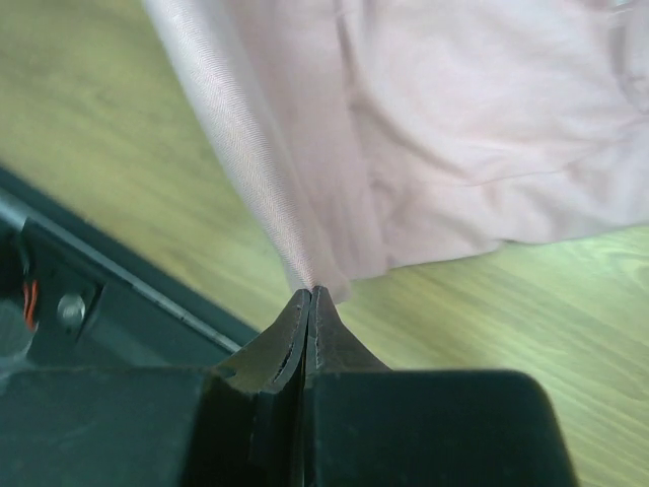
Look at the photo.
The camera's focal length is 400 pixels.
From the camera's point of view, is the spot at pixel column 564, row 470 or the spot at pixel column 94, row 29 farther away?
The spot at pixel column 94, row 29, it's more distant.

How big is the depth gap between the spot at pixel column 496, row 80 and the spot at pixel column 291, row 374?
Approximately 21.1 centimeters.

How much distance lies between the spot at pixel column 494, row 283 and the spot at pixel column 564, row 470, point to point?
roughly 28.6 centimeters

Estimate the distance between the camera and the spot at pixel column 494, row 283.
Approximately 29.4 centimeters.

